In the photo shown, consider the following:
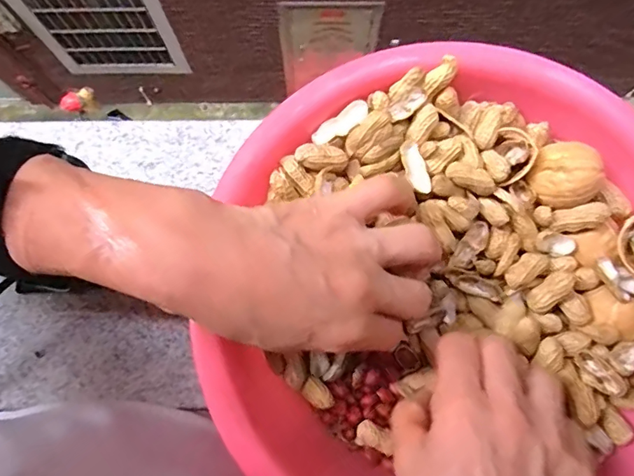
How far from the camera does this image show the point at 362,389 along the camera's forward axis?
296mm

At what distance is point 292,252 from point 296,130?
0.085 meters

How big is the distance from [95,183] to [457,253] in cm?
19.5

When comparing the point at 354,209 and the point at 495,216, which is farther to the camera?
the point at 495,216

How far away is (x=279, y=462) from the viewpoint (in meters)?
0.232

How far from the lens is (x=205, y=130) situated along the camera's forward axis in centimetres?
33.9

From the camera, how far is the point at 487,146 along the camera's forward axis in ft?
0.878

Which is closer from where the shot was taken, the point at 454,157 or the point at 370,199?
the point at 370,199

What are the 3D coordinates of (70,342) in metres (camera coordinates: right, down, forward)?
(-0.162, 0.068, 0.313)

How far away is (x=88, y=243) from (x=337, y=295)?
10.6 centimetres

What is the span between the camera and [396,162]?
0.869 ft

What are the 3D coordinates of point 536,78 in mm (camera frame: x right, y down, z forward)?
(124, -90, 268)

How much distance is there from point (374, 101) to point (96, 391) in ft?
0.820

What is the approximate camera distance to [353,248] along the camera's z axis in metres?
0.213

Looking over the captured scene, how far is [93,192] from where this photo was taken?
209 mm

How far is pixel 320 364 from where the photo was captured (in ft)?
0.962

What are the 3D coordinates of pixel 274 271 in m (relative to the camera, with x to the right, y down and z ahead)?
(-0.018, 0.014, 0.201)

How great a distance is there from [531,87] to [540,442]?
187mm

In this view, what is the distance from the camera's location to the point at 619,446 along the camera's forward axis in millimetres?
242

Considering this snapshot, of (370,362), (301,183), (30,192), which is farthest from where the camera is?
(370,362)

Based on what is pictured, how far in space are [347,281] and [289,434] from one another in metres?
0.097

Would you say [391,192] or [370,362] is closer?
[391,192]

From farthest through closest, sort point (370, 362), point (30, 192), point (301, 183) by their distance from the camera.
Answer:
1. point (370, 362)
2. point (301, 183)
3. point (30, 192)
